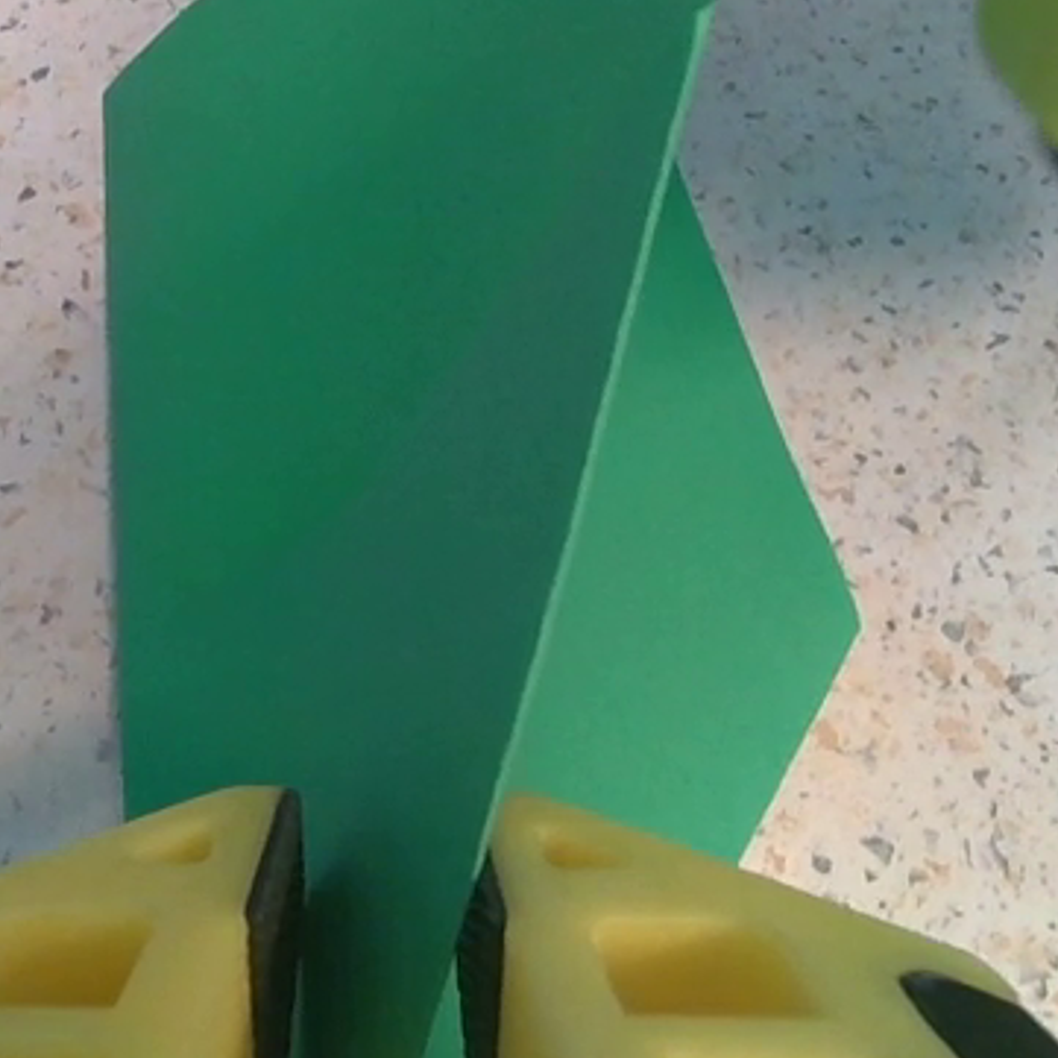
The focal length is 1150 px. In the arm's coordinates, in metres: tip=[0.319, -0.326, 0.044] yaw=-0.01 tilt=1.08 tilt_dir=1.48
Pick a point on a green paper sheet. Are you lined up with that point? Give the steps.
Green paper sheet: at (470, 531)
Going straight down, the gripper lands at: (378, 845)
Offset right in the picture ≈ 0.005 m
Offset up in the picture ≈ 0.020 m
Picture right, in the arm's axes = (cos(yaw), sin(yaw)) = (cos(-0.01), sin(-0.01)) = (1.000, -0.010)
Picture up, in the arm's axes = (-sin(yaw), cos(yaw)) = (0.010, 1.000)
Move = offset right × picture right + offset up × picture up = 0.005 × (1.000, -0.010) + 0.020 × (0.010, 1.000) = (0.005, 0.020) m
New position = tip + move = (0.319, -0.326) + (0.005, 0.020) = (0.324, -0.306) m
Distance to move = √(0.005² + 0.020²) = 0.021 m
Lined up (within 0.02 m)? 0.021 ≥ 0.02, so no
